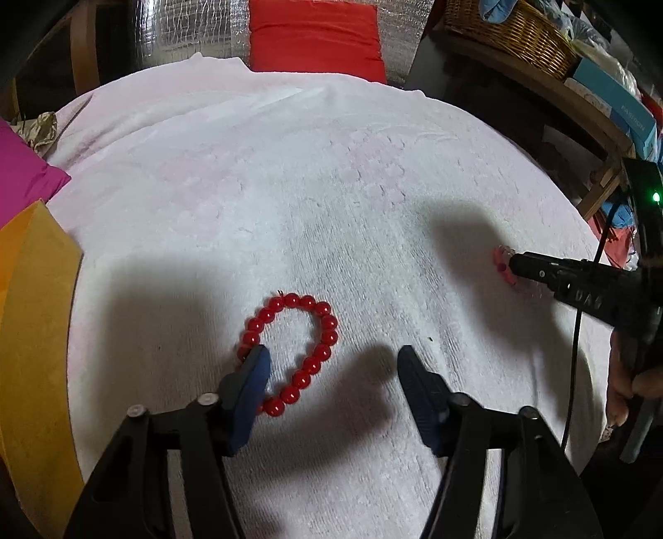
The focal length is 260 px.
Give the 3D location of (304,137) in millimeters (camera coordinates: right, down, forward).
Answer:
(-28, -156, 235)

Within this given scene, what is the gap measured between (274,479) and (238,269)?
11.8 centimetres

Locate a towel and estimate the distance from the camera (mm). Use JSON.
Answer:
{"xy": [289, 199], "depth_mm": 184}

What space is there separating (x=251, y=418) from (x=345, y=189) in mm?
177

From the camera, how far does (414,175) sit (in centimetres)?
22.5

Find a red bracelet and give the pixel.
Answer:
(289, 353)

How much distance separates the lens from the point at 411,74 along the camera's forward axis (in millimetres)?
709

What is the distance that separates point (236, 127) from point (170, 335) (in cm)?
25.0

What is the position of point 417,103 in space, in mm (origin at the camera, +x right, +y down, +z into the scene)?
(186, -392, 423)

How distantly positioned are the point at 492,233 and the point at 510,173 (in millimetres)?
227

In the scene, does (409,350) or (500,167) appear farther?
(500,167)

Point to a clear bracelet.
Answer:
(503,265)

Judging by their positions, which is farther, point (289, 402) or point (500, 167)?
point (500, 167)

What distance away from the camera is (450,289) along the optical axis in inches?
6.23

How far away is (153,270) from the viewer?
13.5 centimetres

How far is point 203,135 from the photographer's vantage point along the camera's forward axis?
23.2 centimetres

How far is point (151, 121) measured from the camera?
0.261 meters

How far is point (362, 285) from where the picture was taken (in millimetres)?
153

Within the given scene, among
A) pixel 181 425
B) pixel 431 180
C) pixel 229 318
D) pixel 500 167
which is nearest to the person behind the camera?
pixel 181 425

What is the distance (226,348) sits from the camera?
0.395 feet
